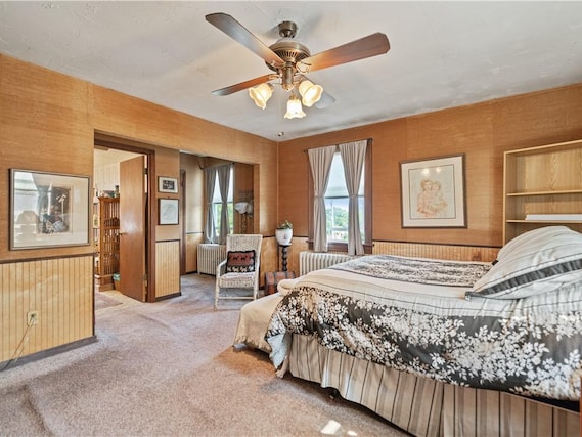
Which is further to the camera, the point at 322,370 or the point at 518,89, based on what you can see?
the point at 518,89

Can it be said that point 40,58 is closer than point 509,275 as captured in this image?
No

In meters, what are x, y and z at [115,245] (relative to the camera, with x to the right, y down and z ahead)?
(-3.10, 0.47, 5.22)

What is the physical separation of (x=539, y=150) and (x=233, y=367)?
11.6 ft

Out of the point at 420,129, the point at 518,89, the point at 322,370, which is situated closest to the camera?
the point at 322,370

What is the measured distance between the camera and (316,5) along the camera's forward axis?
5.86ft

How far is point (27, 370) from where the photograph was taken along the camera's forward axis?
2362mm

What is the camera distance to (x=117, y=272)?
17.0ft

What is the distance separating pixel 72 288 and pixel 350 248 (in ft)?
10.7

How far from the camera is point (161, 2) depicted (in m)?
1.78

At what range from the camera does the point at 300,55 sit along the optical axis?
192 centimetres

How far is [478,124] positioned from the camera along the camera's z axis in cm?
336

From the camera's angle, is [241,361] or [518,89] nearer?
[241,361]

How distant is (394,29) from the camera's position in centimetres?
203

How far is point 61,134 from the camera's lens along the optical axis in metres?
2.70

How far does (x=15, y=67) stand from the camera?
244 cm

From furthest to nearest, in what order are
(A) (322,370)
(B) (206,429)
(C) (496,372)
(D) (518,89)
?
(D) (518,89) > (A) (322,370) > (B) (206,429) > (C) (496,372)

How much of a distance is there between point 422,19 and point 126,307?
4494 millimetres

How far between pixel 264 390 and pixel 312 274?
0.87 meters

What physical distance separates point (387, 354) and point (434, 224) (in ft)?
8.01

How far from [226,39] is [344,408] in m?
2.66

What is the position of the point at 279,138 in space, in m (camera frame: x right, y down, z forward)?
(-0.19, -1.34, 4.96)

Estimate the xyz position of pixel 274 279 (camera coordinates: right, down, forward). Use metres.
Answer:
(-0.22, 0.85, 4.08)
